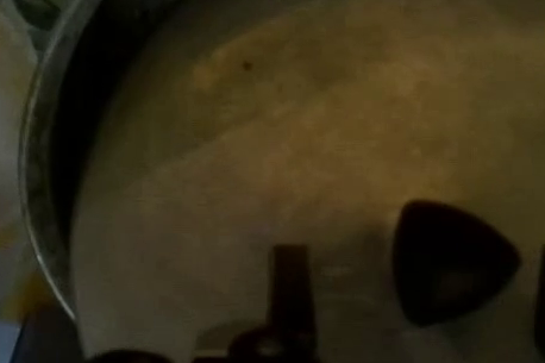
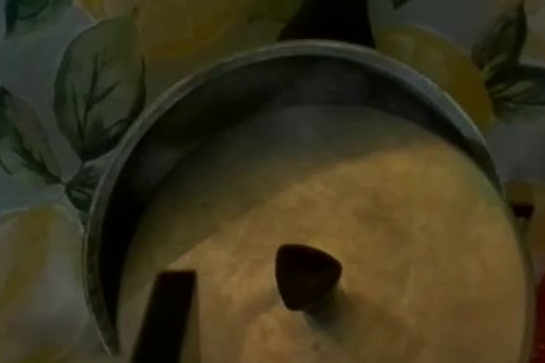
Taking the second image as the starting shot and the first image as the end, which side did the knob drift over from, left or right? left
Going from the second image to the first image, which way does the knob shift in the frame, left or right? right
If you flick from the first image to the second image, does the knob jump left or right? left
